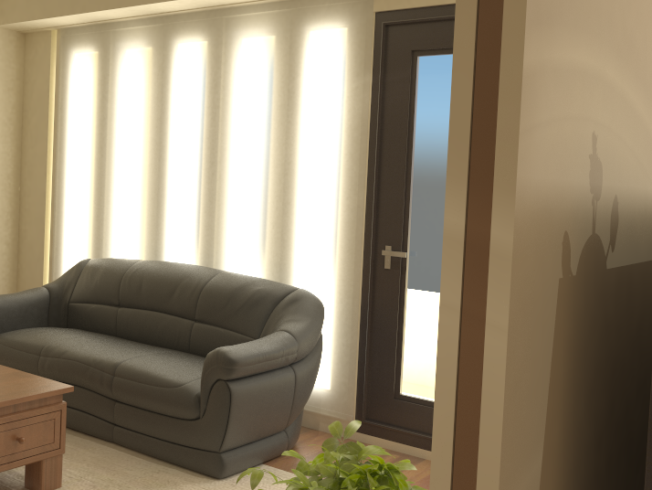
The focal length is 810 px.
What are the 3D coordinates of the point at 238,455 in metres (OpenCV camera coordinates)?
(-0.44, 1.05, 4.06)

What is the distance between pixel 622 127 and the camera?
161cm

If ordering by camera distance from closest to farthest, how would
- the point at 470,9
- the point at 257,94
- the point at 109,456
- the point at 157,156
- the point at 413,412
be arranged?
the point at 470,9
the point at 109,456
the point at 413,412
the point at 257,94
the point at 157,156

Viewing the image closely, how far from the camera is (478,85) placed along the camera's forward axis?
1.21m

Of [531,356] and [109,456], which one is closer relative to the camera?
[531,356]

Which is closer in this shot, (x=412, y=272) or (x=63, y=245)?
(x=412, y=272)

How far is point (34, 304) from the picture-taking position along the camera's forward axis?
5.40m

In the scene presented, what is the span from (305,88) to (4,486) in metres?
2.73

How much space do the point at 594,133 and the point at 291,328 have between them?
3093 millimetres

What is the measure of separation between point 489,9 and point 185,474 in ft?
11.0

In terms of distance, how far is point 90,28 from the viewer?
594cm

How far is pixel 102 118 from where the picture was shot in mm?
5892

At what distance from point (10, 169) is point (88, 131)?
919 mm

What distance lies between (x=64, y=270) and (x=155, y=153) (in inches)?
52.3

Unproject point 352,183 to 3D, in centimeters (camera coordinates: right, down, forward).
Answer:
(15, -36, 470)

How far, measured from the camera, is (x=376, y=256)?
4.67m

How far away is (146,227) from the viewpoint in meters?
5.66

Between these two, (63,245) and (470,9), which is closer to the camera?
(470,9)

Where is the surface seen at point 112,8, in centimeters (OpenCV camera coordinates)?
(-145, -161, 539)

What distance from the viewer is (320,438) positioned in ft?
15.6

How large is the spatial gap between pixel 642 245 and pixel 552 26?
2.42 feet

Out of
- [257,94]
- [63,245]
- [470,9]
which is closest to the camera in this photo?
[470,9]

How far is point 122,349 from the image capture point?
183 inches
